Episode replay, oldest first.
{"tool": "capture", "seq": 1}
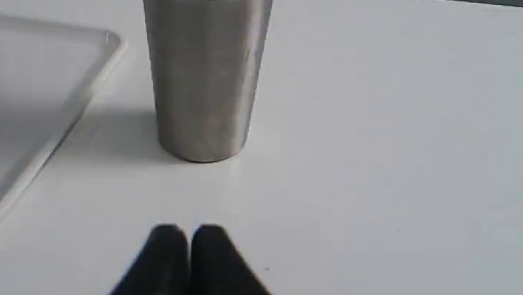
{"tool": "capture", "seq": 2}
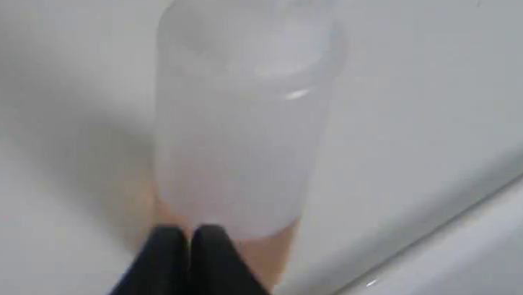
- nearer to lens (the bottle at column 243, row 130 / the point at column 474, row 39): the bottle at column 243, row 130
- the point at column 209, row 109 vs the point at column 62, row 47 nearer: the point at column 209, row 109
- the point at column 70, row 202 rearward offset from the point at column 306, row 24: 12.4cm
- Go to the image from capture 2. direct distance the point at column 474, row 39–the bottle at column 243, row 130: 35.3cm
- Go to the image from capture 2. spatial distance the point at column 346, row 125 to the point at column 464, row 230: 10.1cm
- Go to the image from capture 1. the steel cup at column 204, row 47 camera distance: 36.8cm
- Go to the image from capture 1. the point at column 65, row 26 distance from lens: 55.6cm
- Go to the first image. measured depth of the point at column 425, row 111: 50.3cm
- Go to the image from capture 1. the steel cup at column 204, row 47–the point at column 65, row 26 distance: 24.1cm
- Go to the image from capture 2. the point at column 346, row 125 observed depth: 44.3cm
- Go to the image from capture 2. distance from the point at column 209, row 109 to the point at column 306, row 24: 4.7cm
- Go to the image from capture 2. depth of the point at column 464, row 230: 39.1cm
